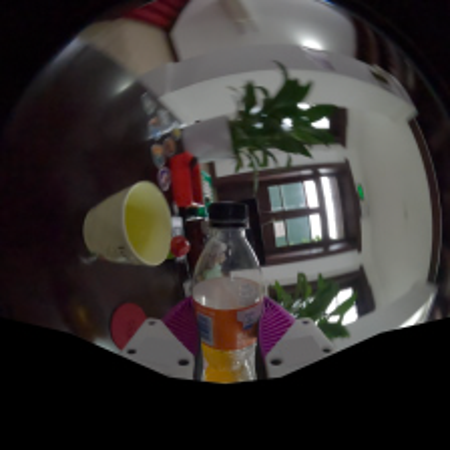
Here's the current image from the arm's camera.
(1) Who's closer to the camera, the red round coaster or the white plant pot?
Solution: The red round coaster.
